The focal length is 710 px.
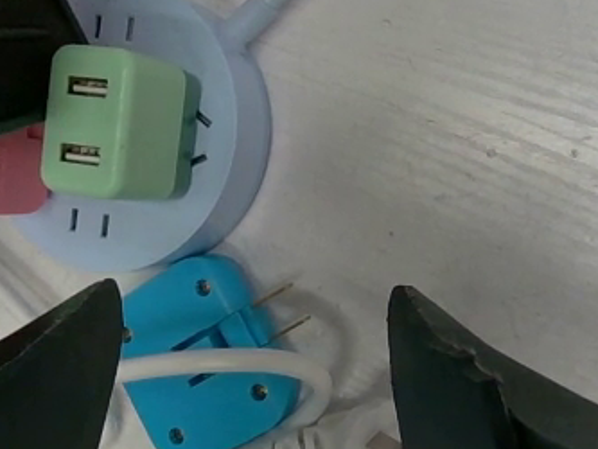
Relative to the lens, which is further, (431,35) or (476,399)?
(431,35)

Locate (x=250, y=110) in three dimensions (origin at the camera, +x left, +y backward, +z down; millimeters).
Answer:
(16, -230, -37)

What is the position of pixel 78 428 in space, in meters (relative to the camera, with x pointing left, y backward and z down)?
(0.038, -0.121, 0.035)

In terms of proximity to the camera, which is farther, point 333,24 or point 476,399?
point 333,24

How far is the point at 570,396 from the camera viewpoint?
0.09 m

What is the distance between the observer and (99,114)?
0.603 feet

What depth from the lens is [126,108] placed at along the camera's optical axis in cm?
18.2

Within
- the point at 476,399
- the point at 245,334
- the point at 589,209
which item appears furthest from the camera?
the point at 245,334

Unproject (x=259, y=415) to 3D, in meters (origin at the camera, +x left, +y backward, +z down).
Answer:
(0.013, -0.235, 0.064)

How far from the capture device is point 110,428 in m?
0.27

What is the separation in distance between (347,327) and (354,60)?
9.1cm

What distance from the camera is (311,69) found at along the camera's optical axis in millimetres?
243

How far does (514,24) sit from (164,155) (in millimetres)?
116

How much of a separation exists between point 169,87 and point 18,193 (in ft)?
0.22

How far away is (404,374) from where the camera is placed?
132 mm

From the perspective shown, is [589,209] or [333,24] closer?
[589,209]

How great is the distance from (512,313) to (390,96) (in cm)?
8.1

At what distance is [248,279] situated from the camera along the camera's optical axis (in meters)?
0.25

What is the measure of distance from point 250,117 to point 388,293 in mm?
74

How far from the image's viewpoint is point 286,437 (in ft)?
0.76

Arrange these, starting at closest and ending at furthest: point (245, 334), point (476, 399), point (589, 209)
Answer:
1. point (476, 399)
2. point (589, 209)
3. point (245, 334)

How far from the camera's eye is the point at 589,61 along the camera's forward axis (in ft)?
0.71
